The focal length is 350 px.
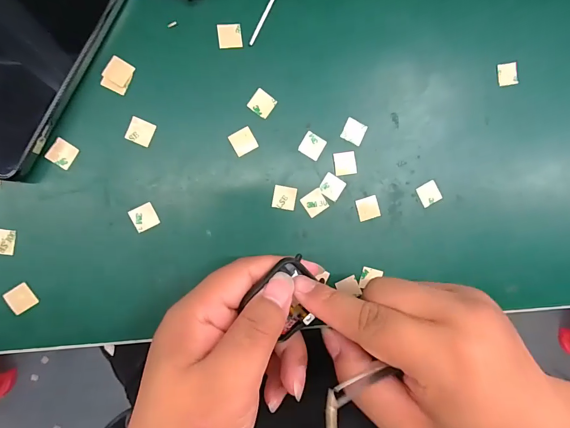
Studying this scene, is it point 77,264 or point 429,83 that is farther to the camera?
point 429,83

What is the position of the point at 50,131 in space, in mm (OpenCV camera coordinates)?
(-143, -50, 210)

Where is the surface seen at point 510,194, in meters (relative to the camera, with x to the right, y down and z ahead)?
(0.168, -0.015, 0.263)

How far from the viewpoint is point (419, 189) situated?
0.829 feet

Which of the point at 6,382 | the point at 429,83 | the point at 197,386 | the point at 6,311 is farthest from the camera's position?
the point at 6,382

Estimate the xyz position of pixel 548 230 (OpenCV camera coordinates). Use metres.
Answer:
(0.201, 0.013, 0.270)

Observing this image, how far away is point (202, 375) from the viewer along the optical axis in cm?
16.1

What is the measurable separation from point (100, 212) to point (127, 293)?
5.5 cm

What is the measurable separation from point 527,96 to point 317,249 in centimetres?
19.7

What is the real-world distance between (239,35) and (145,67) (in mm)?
65

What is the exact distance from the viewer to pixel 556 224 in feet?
0.89

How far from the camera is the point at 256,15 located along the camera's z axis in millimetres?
231

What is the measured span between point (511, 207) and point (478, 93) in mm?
88

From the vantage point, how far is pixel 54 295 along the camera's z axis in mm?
220

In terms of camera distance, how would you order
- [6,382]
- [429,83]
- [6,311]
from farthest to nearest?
[6,382] > [429,83] > [6,311]

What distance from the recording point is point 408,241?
0.25m

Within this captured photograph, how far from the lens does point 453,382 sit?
150 mm

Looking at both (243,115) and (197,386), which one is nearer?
(197,386)

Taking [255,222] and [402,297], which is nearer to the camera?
[402,297]

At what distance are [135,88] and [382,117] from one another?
16.6 cm

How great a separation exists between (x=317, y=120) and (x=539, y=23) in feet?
0.61

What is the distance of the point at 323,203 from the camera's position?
24.1cm

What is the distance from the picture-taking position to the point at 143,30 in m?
0.22
